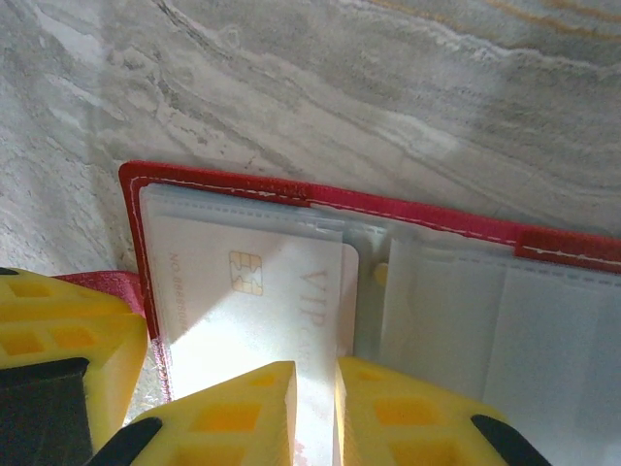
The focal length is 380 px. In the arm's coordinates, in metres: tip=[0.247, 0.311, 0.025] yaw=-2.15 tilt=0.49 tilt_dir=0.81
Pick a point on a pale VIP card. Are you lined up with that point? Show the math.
Pale VIP card: pixel (248, 298)
Where the gripper would land: (318, 373)
Offset right in the picture ≈ -0.019 m
Offset up in the picture ≈ 0.018 m
Picture right, in the arm's axes = (cos(yaw), sin(yaw)) = (cos(-2.15), sin(-2.15)) = (-0.547, -0.837)
Picture up, in the arm's axes = (-sin(yaw), cos(yaw)) = (0.837, -0.547)
Move = offset right * picture right + offset up * picture up = -0.019 * (-0.547, -0.837) + 0.018 * (0.837, -0.547) = (0.025, 0.006) m
Goal = tip + move = (0.247, 0.311) + (0.025, 0.006) = (0.272, 0.317) m
Length of the move = sqrt(0.025^2 + 0.006^2) = 0.026 m
Lined up (within 0.02 m)? 0.026 >= 0.02, so no
